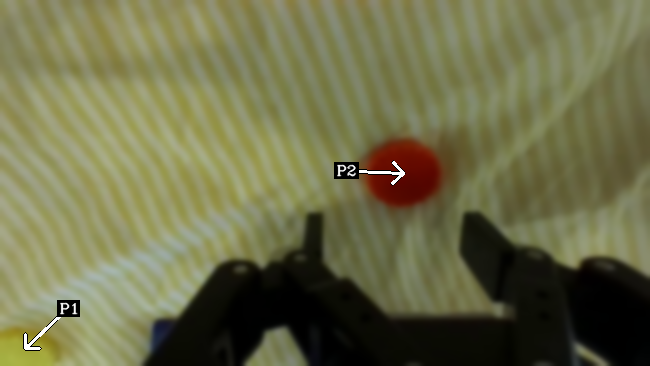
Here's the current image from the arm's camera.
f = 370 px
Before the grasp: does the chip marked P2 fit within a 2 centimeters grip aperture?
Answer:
no
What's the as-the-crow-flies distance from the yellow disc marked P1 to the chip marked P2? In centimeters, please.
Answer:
about 20.3 centimeters
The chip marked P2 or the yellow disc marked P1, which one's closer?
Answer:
the chip
